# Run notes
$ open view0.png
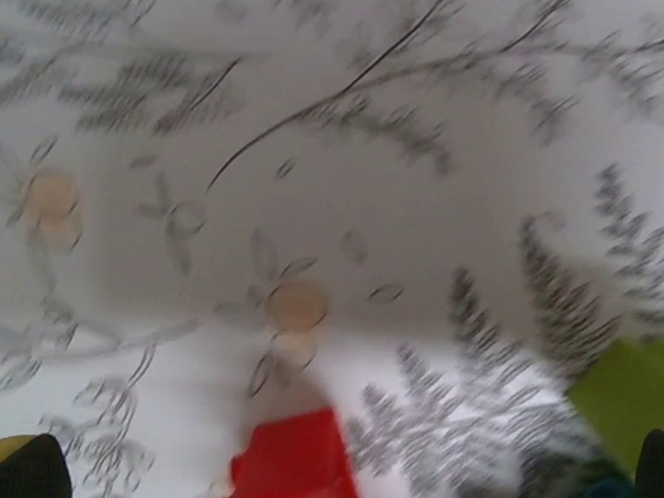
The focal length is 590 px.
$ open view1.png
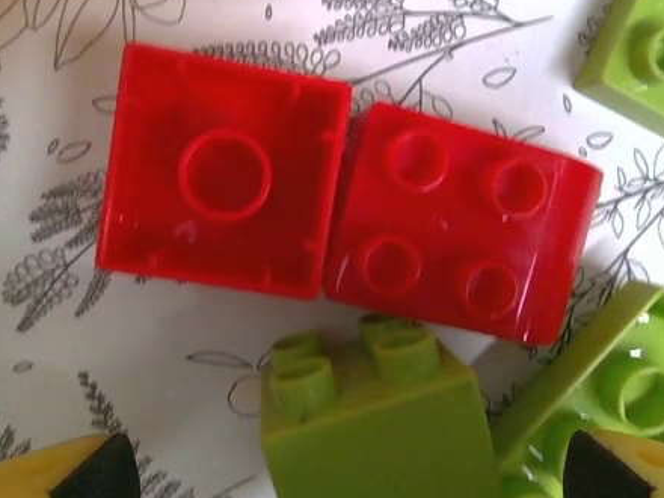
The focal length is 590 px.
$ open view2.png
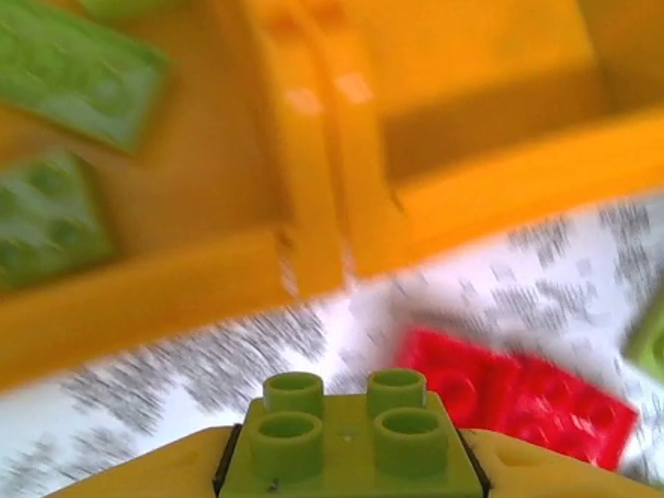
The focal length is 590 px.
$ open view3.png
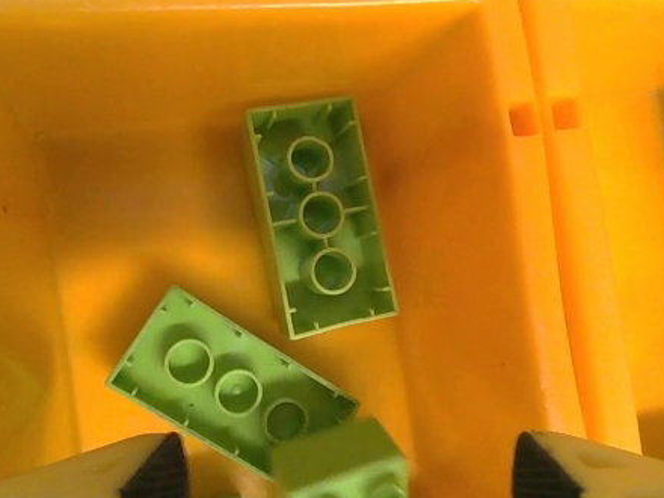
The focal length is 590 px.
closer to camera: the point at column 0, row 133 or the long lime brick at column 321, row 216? The point at column 0, row 133 is nearer the lens.
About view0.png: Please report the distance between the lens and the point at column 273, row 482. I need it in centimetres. About 11 centimeters from the camera.
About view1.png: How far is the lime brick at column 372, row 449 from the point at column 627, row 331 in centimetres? My estimate is 5 centimeters.
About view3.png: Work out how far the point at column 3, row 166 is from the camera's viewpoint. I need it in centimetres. Somewhere near 13 centimeters.
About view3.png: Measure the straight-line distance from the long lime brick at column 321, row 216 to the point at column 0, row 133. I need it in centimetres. Around 8 centimeters.
